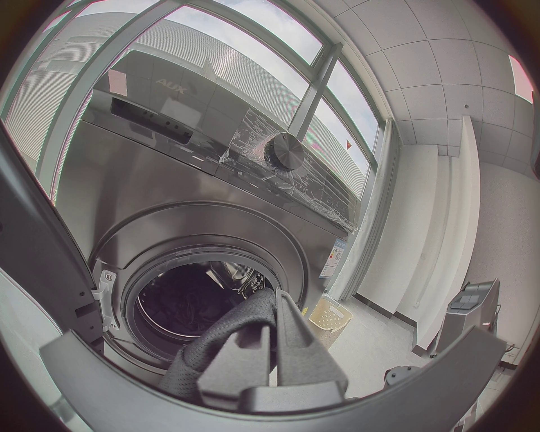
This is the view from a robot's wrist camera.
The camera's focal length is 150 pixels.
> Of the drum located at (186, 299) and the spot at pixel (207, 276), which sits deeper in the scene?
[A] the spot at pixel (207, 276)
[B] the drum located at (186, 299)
[A]
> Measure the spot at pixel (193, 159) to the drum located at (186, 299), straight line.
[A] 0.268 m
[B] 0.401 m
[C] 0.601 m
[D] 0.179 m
[B]
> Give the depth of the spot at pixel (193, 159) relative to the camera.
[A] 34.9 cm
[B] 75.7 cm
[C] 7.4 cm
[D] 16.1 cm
[D]
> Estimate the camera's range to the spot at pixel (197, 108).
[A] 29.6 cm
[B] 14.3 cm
[B]
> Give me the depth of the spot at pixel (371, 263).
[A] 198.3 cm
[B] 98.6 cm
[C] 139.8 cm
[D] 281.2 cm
[A]
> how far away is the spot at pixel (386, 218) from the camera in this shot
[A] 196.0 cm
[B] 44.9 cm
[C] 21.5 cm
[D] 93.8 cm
[A]
